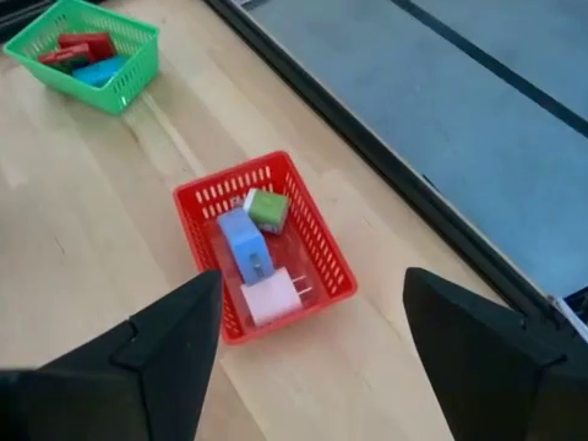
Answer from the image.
Compute the depth of the surface at column 156, row 348 in camera coordinates.
a: 3.7 cm
b: 6.3 cm
-> b
How much larger is the depth of the surface at column 61, row 101 than that of the surface at column 77, row 293?
a: 20.4 cm
b: 6.2 cm
c: 11.3 cm
-> c
Which object lies further away from the lens, the surface at column 357, row 76 or the surface at column 373, row 359?
a: the surface at column 373, row 359
b: the surface at column 357, row 76
-> b
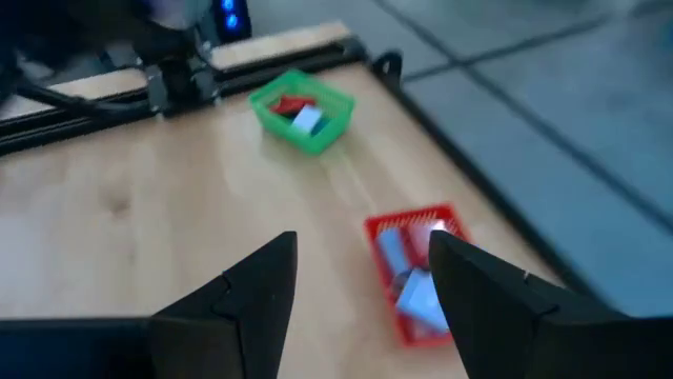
Compute the depth of the surface at column 393, row 20 in camera coordinates.
a: 66.5 cm
b: 167.3 cm
c: 265.4 cm
d: 105.5 cm
-> c
How much larger is the depth of the surface at column 222, row 192 than that of the table at column 359, row 284?
a: 9.6 cm
b: 17.4 cm
-> a
Which object lies further away from the lens, the surface at column 627, row 207 or the surface at column 575, row 46?
a: the surface at column 627, row 207
b: the surface at column 575, row 46
-> b
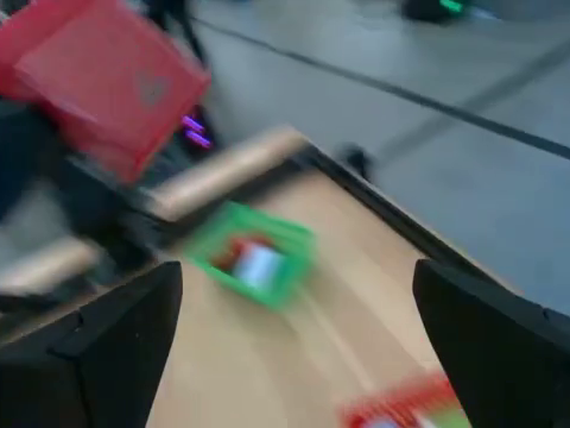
Compute the depth of the surface at column 350, row 402 in camera coordinates.
a: 9.1 cm
b: 79.4 cm
c: 18.7 cm
d: 38.6 cm
-> d
How much larger is the depth of the green basket at column 252, row 262 than that of the surface at column 38, row 125?
a: 37.8 cm
b: 8.8 cm
c: 18.3 cm
d: 78.2 cm
-> a
Which object lies further away from the lens, the surface at column 450, row 70 or the surface at column 280, row 170?
a: the surface at column 450, row 70
b: the surface at column 280, row 170
-> a
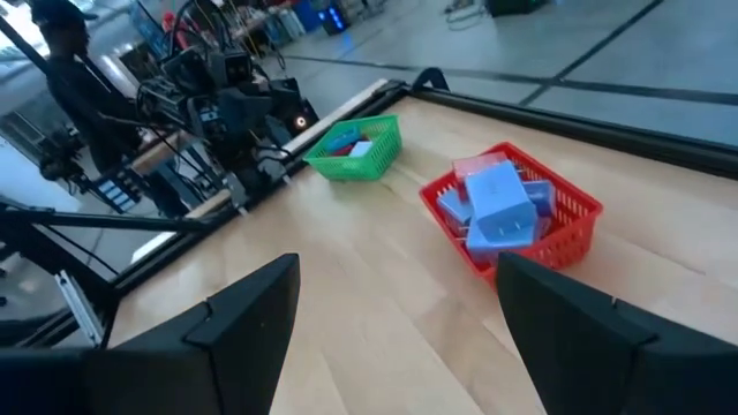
Compute the depth of the surface at column 507, row 121 in camera coordinates.
a: 54.2 cm
b: 248.2 cm
c: 116.0 cm
d: 531.3 cm
-> a
How much larger is the depth of the surface at column 234, row 236 than that of the surface at column 454, row 271?
a: 21.1 cm
b: 30.4 cm
-> b
Which object lies further away from the lens, the surface at column 705, row 43 or the surface at column 366, row 27?
a: the surface at column 366, row 27
b: the surface at column 705, row 43
-> a
